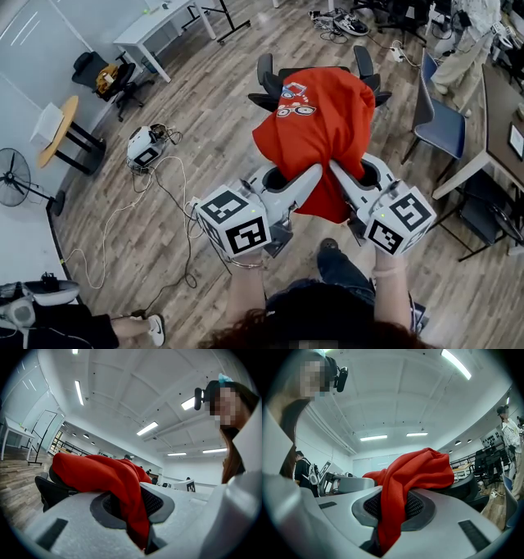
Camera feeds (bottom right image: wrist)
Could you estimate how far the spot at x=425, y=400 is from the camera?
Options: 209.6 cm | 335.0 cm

209.6 cm

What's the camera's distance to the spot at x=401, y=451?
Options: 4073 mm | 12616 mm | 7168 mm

4073 mm

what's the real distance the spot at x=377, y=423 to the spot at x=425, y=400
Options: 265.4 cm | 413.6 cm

265.4 cm

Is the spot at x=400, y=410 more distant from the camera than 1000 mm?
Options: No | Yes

Yes

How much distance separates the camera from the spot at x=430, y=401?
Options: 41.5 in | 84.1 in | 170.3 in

84.1 in

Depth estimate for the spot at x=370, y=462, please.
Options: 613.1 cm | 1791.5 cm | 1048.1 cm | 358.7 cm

358.7 cm

